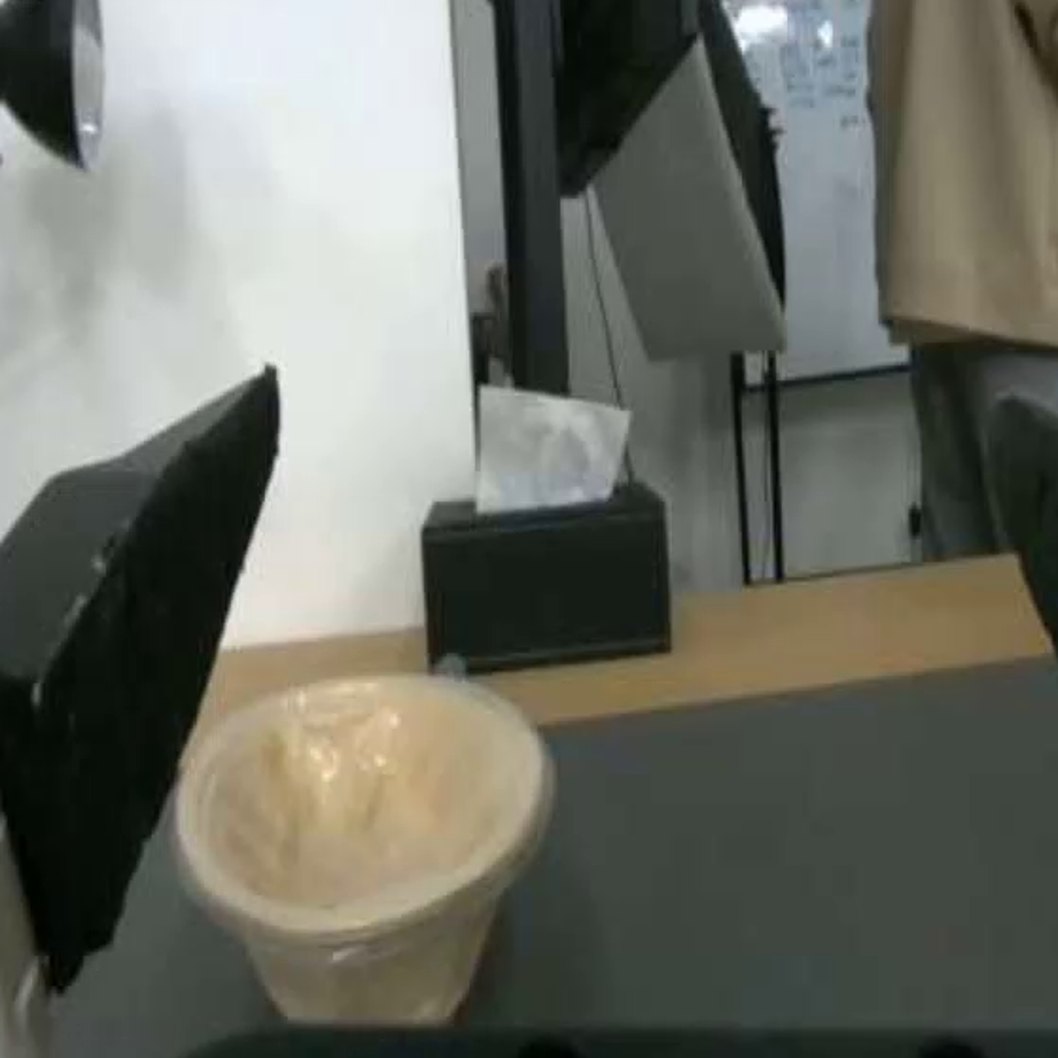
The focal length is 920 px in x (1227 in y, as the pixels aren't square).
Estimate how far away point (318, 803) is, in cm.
45.7
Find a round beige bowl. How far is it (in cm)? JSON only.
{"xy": [362, 820], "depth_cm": 45.6}
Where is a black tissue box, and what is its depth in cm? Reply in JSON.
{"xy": [557, 583], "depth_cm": 73.7}
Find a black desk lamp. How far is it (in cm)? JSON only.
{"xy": [27, 50], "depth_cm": 67.5}
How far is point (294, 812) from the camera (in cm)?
44.7
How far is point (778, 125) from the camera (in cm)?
285.8
